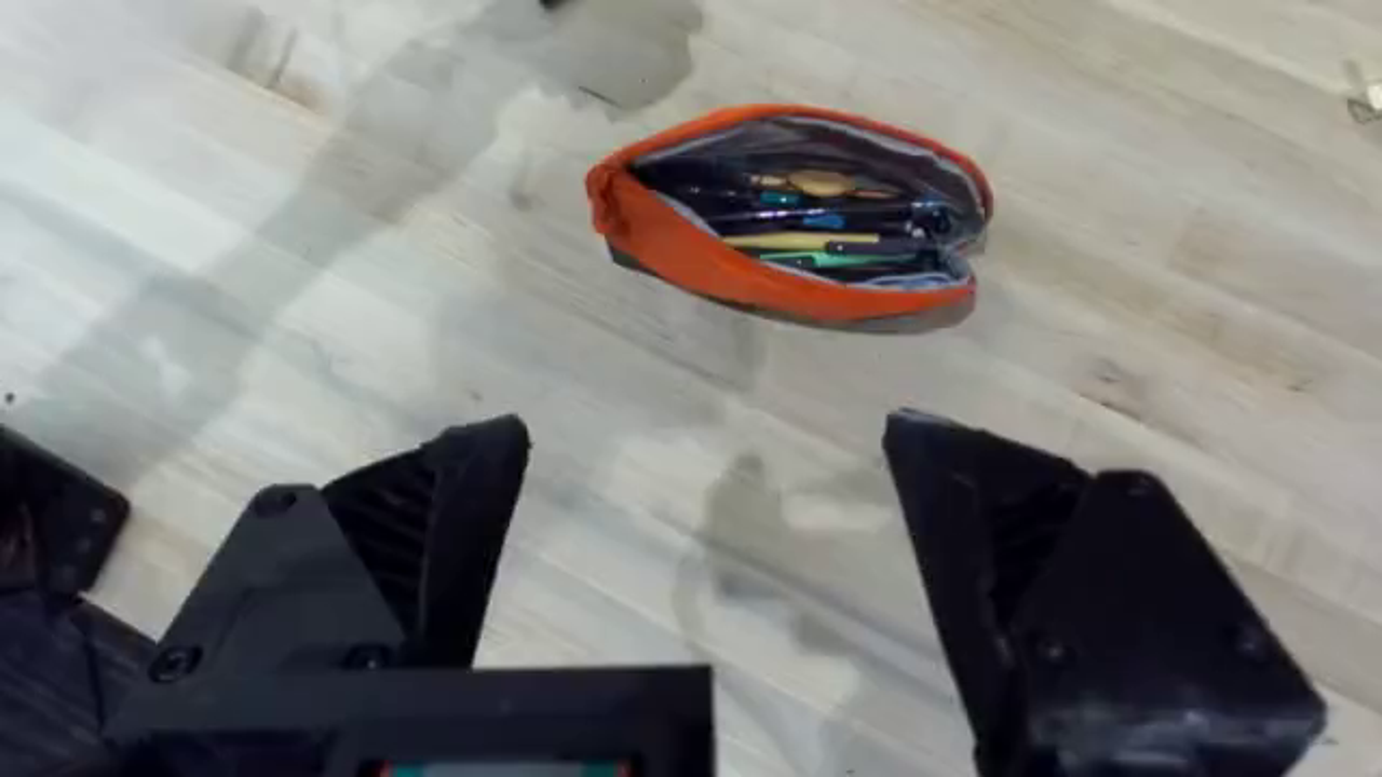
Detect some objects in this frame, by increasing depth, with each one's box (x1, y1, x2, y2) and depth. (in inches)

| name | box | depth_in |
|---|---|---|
| orange pencil case | [585, 106, 993, 322] | 17.8 |
| pen | [723, 231, 879, 250] | 18.0 |
| pen | [758, 250, 913, 270] | 18.0 |

